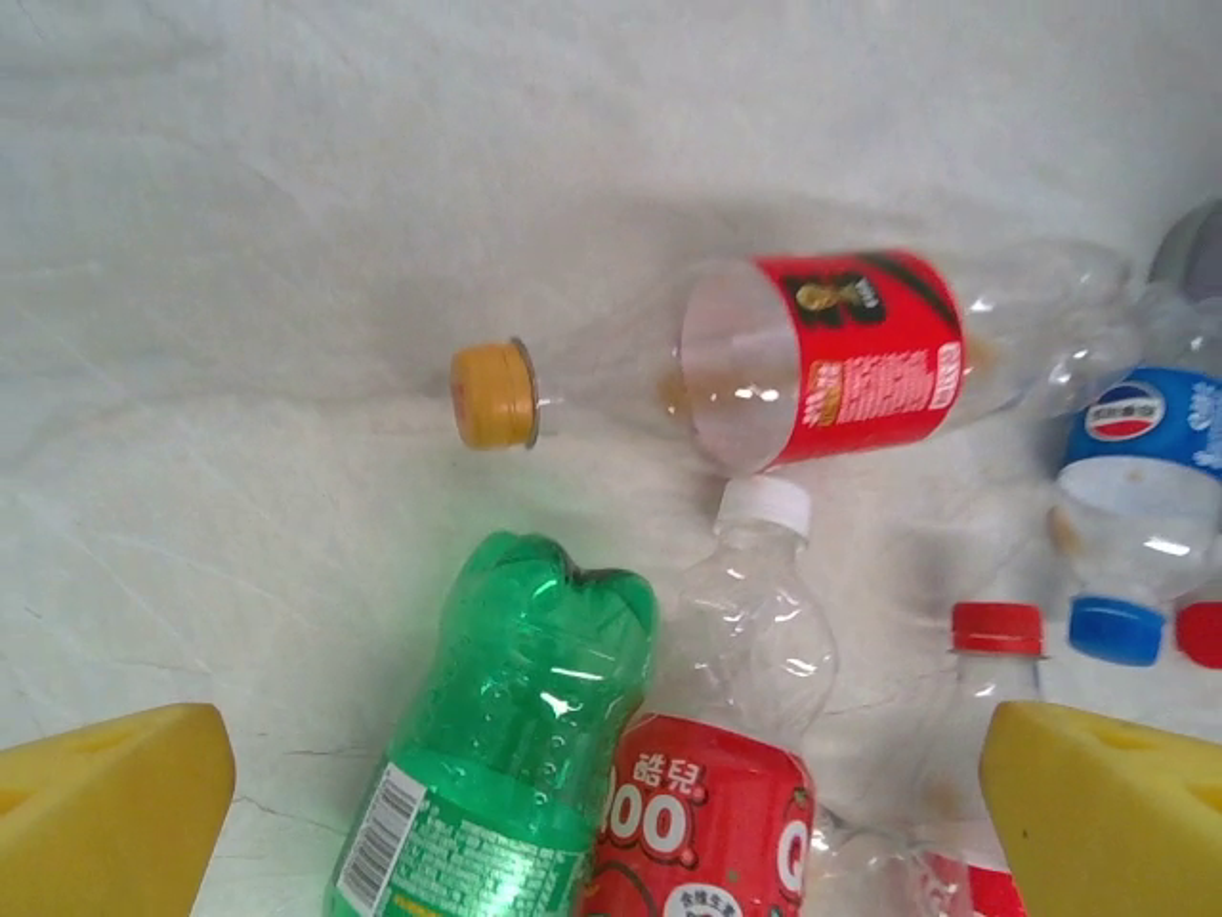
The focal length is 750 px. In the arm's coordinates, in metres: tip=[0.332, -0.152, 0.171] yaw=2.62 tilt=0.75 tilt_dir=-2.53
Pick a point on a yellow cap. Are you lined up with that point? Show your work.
Yellow cap: at (491, 394)
Where the gripper would land, going straight down: (455, 687)
Gap right in the picture ≈ 0.007 m
Gap up in the picture ≈ 0.076 m
Picture right, in the arm's axes = (cos(yaw), sin(yaw)) = (cos(2.62), sin(2.62)) = (-0.867, 0.498)
Picture up, in the arm's axes = (-sin(yaw), cos(yaw)) = (-0.498, -0.867)
Move = gap right × picture right + gap up × picture up = 0.007 × (-0.867, 0.498) + 0.076 × (-0.498, -0.867) = (-0.044, -0.062) m
Goal = tip + move = (0.332, -0.152) + (-0.044, -0.062) = (0.288, -0.214) m
Distance to move = √((-0.044)² + (-0.062)²) = 0.076 m
Lined up (within 0.02 m)? 0.076 ≥ 0.02, so no
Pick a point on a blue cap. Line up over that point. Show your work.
Blue cap: at (1114, 627)
Where the gripper would land, going straight down: (455, 687)
Gap right in the picture ≈ 0.251 m
Gap up in the picture ≈ 0.011 m
Picture right, in the arm's axes = (cos(yaw), sin(yaw)) = (cos(2.62), sin(2.62)) = (-0.867, 0.498)
Picture up, in the arm's axes = (-sin(yaw), cos(yaw)) = (-0.498, -0.867)
Move = gap right × picture right + gap up × picture up = 0.251 × (-0.867, 0.498) + 0.011 × (-0.498, -0.867) = (-0.223, 0.115) m
Goal = tip + move = (0.332, -0.152) + (-0.223, 0.115) = (0.109, -0.037) m
Distance to move = √((-0.223)² + 0.115²) = 0.251 m
Lined up to begin with (within 0.02 m)? 0.251 ≥ 0.02, so no
